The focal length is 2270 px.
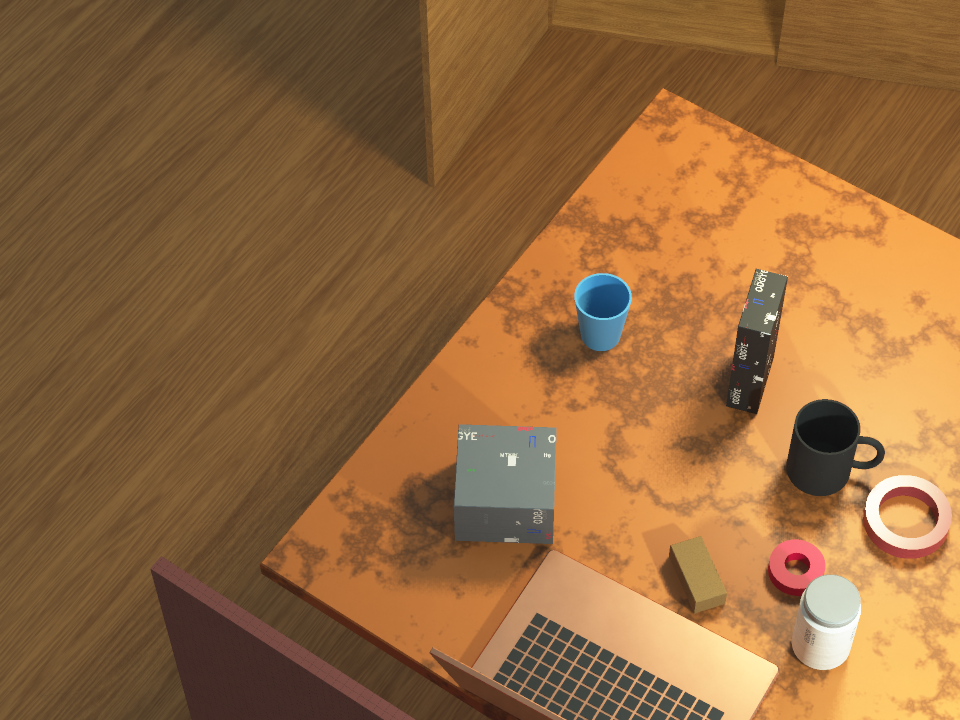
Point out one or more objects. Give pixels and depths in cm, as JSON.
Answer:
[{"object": "box", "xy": [756, 340], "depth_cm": 285.3}]

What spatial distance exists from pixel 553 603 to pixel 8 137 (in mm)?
1840

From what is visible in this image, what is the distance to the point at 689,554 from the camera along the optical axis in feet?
9.318

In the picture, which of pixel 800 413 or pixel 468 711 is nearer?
pixel 800 413

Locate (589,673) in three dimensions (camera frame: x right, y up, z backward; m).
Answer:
(0.134, -0.383, -2.769)

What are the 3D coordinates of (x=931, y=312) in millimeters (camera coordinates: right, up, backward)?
(613, 64, -3077)

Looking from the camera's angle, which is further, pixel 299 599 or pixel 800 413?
pixel 299 599

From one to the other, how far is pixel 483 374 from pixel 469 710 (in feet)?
2.469

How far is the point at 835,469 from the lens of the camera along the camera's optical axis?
2.867 metres

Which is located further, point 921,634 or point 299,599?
point 299,599

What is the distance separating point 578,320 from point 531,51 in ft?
4.595

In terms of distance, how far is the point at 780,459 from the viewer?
2951mm

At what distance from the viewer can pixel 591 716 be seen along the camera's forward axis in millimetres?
2737

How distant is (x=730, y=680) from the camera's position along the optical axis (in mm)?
2763

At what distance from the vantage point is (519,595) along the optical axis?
111.50 inches

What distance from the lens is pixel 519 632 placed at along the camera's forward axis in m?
2.802

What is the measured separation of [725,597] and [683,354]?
0.378 m

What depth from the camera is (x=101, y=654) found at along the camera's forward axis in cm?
362.2
